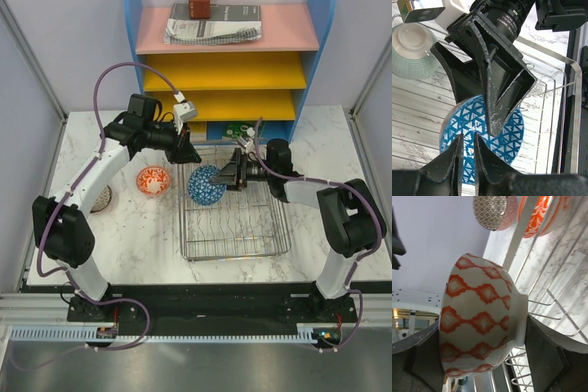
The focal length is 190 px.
I need to know whether the pale green bowl @ x=408, y=54 is less than 40cm from the hand's fingertips.
yes
